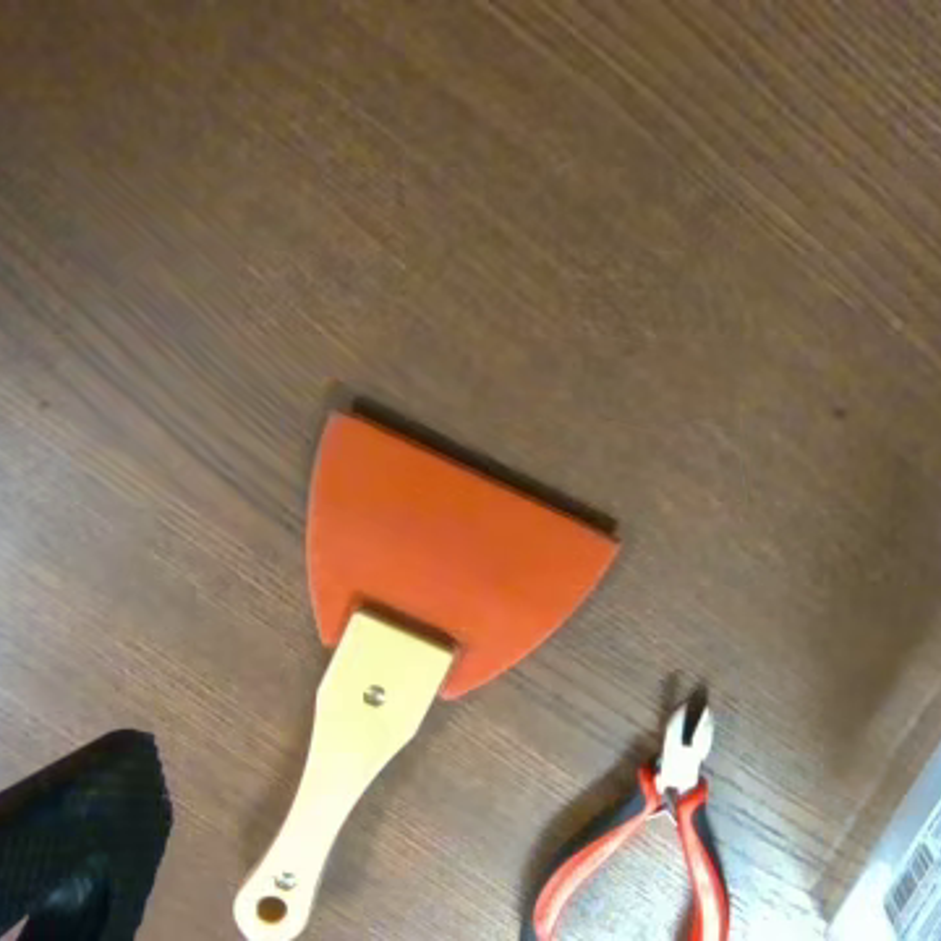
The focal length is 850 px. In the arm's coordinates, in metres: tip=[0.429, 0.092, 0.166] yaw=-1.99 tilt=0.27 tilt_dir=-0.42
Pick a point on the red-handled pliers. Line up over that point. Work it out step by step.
Red-handled pliers: at (673, 793)
Where the gripper would land: (571, 474)
Offset right in the image ≈ 0.036 m
Offset up in the image ≈ -0.109 m
Image right, in the arm's axes = (cos(yaw), sin(yaw)) = (cos(-1.99), sin(-1.99)) = (-0.407, -0.913)
Image up, in the arm's axes = (-sin(yaw), cos(yaw)) = (0.913, -0.407)
Move = offset right × image right + offset up × image up = 0.036 × (-0.407, -0.913) + (-0.109) × (0.913, -0.407) = (-0.114, 0.011) m
Goal = tip + move = (0.429, 0.092) + (-0.114, 0.011) = (0.315, 0.103) m
Distance to move = √((-0.114)² + 0.011²) = 0.115 m
Lined up to begin with (within 0.02 m)? 0.115 ≥ 0.02, so no
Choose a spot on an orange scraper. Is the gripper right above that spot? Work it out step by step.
Orange scraper: at (453, 571)
Where the gripper would land: (571, 474)
Offset right in the image ≈ -0.036 m
Offset up in the image ≈ -0.030 m
Image right, in the arm's axes = (cos(yaw), sin(yaw)) = (cos(-1.99), sin(-1.99)) = (-0.407, -0.913)
Image up, in the arm's axes = (-sin(yaw), cos(yaw)) = (0.913, -0.407)
Move = offset right × image right + offset up × image up = -0.036 × (-0.407, -0.913) + (-0.030) × (0.913, -0.407) = (-0.013, 0.045) m
Goal = tip + move = (0.429, 0.092) + (-0.013, 0.045) = (0.416, 0.137) m
Distance to move = √((-0.013)² + 0.045²) = 0.047 m
Lined up (within 0.02 m)? 0.047 ≥ 0.02, so no
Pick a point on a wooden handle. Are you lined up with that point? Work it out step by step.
Wooden handle: at (390, 665)
Where the gripper would land: (571, 474)
Offset right in the image ≈ -0.056 m
Offset up in the image ≈ -0.059 m
Image right, in the arm's axes = (cos(yaw), sin(yaw)) = (cos(-1.99), sin(-1.99)) = (-0.407, -0.913)
Image up, in the arm's axes = (-sin(yaw), cos(yaw)) = (0.913, -0.407)
Move = offset right × image right + offset up × image up = -0.056 × (-0.407, -0.913) + (-0.059) × (0.913, -0.407) = (-0.031, 0.075) m
Goal = tip + move = (0.429, 0.092) + (-0.031, 0.075) = (0.398, 0.167) m
Distance to move = √((-0.031)² + 0.075²) = 0.081 m
Lined up (within 0.02 m)? 0.081 ≥ 0.02, so no
